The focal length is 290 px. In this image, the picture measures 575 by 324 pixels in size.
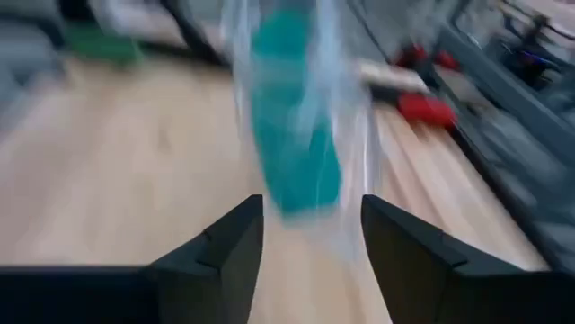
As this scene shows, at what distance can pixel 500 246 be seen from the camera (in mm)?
424

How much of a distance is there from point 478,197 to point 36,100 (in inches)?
26.81

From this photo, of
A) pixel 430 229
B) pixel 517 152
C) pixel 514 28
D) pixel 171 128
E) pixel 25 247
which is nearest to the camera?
pixel 430 229

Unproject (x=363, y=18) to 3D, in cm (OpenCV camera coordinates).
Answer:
(96.5, -179.9, 366.7)

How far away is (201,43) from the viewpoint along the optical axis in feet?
1.75

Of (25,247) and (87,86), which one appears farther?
(87,86)

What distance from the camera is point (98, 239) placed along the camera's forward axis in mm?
283

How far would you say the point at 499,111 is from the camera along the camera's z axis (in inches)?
62.26

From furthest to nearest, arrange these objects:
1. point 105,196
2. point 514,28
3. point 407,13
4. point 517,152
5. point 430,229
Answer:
point 407,13 > point 514,28 > point 517,152 > point 105,196 > point 430,229

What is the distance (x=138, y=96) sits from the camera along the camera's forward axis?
447mm

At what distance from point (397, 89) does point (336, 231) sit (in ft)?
1.46

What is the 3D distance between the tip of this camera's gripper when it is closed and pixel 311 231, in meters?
0.26

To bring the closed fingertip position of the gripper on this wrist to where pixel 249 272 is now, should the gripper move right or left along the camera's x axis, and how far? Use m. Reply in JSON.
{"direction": "left", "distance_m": 0.020}

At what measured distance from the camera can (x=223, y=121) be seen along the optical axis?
0.46m

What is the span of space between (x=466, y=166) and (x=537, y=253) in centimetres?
17.4

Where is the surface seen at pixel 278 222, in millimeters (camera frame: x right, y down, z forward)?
(-11, 74, 353)

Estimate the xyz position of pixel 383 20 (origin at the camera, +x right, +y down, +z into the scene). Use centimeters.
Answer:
(128.0, -187.2, 386.3)

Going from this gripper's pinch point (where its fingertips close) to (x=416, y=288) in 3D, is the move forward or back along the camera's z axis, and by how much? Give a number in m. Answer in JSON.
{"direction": "back", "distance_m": 0.038}

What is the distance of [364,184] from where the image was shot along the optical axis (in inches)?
17.34

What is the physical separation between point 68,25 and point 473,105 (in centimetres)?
185.7

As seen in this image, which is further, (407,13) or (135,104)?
(407,13)

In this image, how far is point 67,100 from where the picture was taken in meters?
0.40

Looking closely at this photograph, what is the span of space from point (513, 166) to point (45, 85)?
164.8 cm

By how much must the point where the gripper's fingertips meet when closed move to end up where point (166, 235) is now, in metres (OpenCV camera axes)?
(-0.137, 0.059, 0.196)

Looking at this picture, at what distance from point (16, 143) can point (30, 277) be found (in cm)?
41.1

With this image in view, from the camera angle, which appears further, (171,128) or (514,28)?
(514,28)

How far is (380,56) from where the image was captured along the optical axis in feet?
9.99
